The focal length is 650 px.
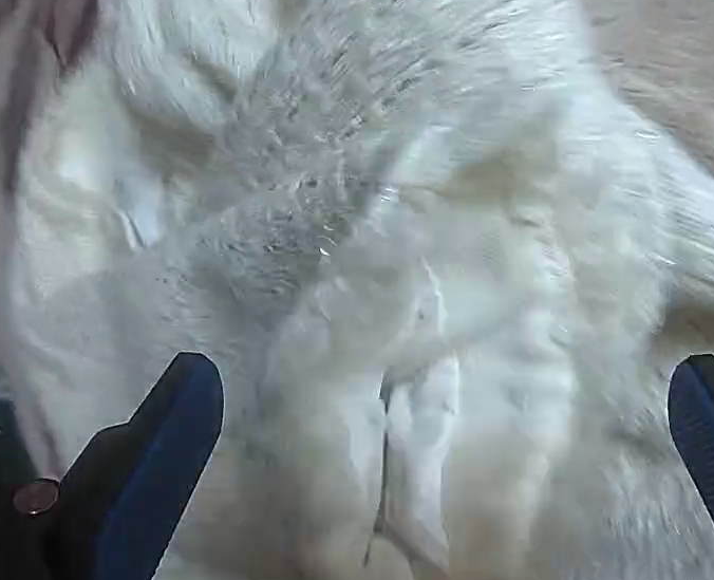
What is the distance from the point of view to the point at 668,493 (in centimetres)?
16.3

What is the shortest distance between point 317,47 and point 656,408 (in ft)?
0.443

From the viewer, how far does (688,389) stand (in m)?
0.099

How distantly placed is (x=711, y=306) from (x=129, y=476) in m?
0.130

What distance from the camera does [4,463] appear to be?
0.809 m

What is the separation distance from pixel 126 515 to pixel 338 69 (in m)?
0.129

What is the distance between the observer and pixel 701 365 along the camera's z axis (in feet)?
0.320

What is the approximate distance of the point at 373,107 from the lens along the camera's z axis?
0.547 feet

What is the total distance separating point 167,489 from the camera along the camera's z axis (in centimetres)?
9.3

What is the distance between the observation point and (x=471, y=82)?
15.0 cm

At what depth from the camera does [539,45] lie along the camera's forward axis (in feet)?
0.471

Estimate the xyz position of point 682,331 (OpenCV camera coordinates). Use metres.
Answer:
(0.080, 0.012, 0.148)

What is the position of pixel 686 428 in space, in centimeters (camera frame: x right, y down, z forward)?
(5.5, 2.6, 10.1)

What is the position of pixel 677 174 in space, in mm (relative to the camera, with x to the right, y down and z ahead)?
(76, -26, 141)

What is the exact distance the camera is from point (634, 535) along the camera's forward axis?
0.565 ft
